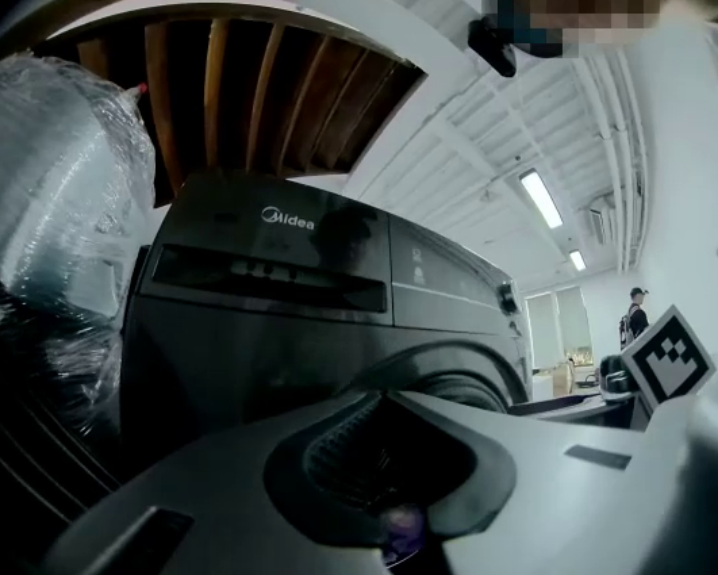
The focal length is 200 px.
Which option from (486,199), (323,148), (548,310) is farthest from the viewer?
(548,310)

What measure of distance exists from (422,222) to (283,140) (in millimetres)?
2226

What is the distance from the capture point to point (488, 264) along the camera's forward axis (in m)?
0.32

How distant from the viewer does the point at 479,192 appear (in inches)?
84.93

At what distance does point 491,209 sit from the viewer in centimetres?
238.8

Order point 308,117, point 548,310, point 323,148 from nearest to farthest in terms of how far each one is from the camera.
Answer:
1. point 308,117
2. point 323,148
3. point 548,310

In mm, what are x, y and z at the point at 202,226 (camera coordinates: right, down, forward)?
(-124, -48, 140)

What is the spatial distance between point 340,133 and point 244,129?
0.79 metres

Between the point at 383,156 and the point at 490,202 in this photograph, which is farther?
the point at 490,202

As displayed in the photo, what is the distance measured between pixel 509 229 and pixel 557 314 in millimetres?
3338

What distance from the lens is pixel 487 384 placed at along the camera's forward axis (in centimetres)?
23.8

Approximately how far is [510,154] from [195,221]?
8.507 ft

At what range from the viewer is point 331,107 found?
1173 mm

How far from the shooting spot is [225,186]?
15.8 centimetres

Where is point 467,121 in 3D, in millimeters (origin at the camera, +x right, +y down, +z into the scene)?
(934, -1521, 1398)

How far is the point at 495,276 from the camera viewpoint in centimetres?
32.2

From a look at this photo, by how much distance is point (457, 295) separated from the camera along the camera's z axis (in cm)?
23.3

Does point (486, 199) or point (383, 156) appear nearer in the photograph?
point (383, 156)

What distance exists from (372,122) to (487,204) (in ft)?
6.03

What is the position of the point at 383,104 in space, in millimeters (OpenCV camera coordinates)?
(165, -1500, 1349)

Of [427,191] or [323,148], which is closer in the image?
[323,148]

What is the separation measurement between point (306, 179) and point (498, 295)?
6.518ft

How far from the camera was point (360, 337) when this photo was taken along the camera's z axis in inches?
6.38
